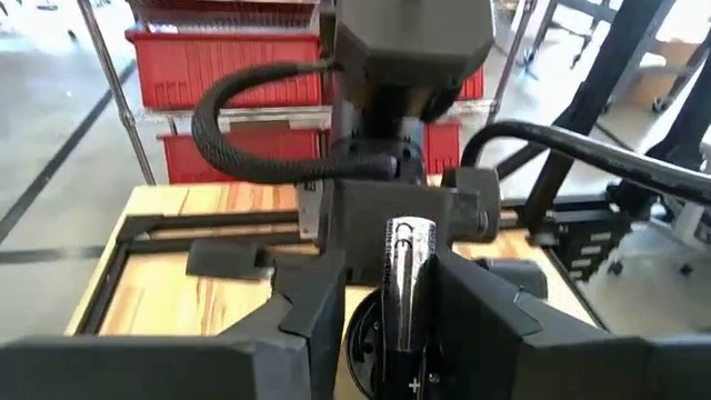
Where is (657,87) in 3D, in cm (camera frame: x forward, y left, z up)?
(261.9, -220.1, 85.4)

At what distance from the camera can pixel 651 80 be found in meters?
2.60

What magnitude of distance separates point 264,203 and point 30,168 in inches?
67.29

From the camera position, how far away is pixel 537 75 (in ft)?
10.20

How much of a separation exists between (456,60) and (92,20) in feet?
3.10

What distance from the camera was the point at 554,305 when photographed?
56.3cm

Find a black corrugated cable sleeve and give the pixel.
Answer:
[263, 169]

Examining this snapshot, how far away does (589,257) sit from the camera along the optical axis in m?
0.75

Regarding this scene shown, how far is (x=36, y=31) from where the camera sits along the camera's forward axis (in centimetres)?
283.4

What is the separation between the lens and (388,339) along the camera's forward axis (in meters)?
0.10

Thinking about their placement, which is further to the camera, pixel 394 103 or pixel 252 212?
pixel 252 212

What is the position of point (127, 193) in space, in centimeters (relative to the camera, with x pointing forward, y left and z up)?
(160.4, 103.8, 4.2)

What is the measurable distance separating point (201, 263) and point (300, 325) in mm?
189

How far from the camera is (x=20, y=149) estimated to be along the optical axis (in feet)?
5.79

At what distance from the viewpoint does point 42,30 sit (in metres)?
2.85

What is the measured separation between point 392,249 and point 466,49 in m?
0.10

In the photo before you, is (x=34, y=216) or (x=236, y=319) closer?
(x=236, y=319)

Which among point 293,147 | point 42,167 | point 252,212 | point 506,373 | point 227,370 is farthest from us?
point 42,167
